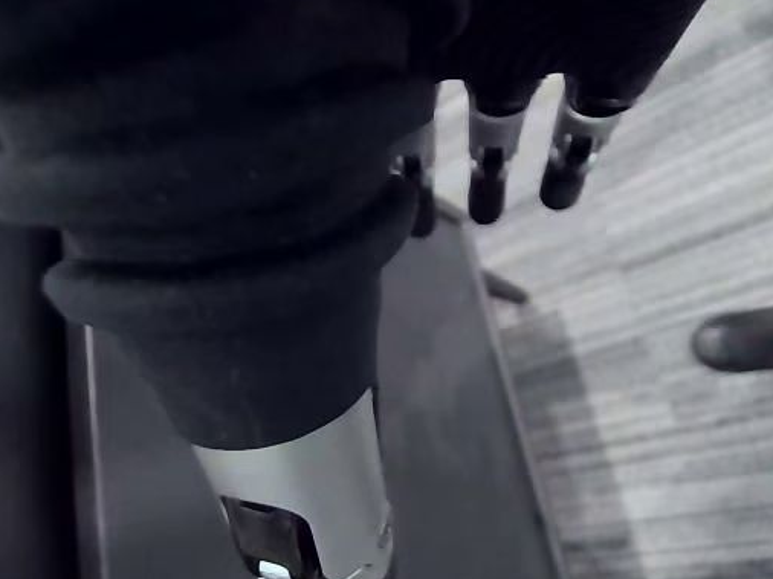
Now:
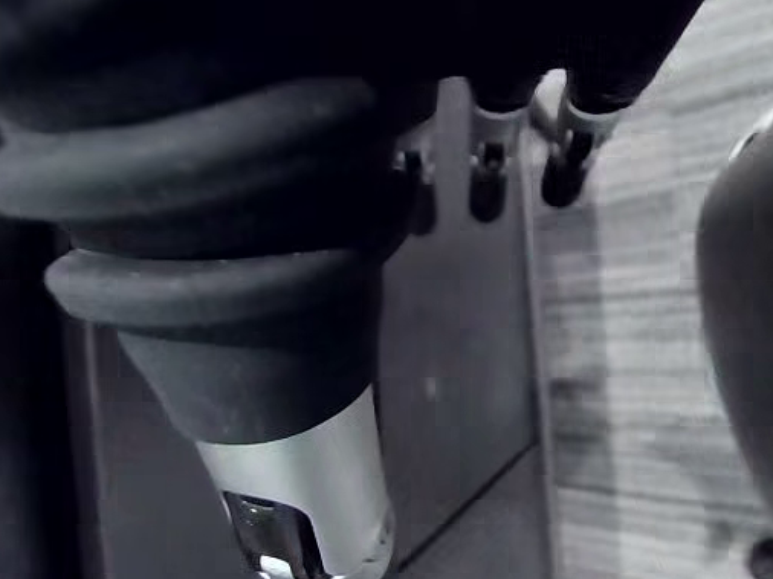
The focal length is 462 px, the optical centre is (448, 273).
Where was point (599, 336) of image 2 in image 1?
[609, 488]
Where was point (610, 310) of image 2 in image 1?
[614, 457]
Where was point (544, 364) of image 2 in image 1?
[561, 525]
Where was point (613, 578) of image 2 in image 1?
out of view
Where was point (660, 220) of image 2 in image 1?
[638, 364]
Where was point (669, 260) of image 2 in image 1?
[656, 401]
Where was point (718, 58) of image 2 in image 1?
[649, 220]
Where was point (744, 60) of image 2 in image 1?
[671, 219]
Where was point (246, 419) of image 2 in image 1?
on the gripper
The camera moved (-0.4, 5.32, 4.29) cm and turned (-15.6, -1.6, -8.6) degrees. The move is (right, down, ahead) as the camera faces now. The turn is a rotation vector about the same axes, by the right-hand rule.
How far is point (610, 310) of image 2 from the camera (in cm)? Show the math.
Match in image 1: (614, 457)
Lens distortion: small
Corrected for the turn = (614, 457) rotated by (15.6, 1.6, 8.6) degrees = (598, 346)
Parallax in y = 346 - 310 = 36 px
Pixels from centre = 346 - 273 = 73 px
Depth = (focal length * move down - pixels from centre * move ahead) / parallax = (462 * 5.32 - 73 * 4.29) / 36 = (2457.84 - 313.17) / 36 = 2144.67 / 36 = 59.6 cm
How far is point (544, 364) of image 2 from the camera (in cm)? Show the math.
Match in image 1: (561, 525)
Lens distortion: small
Corrected for the turn = (561, 525) rotated by (15.6, 1.6, 8.6) degrees = (536, 394)
Parallax in y = 394 - 364 = 30 px
Pixels from centre = 394 - 273 = 121 px
Depth = (focal length * move down - pixels from centre * move ahead) / parallax = (462 * 5.32 - 121 * 4.29) / 30 = (2457.84 - 519.09) / 30 = 1938.75 / 30 = 64.6 cm
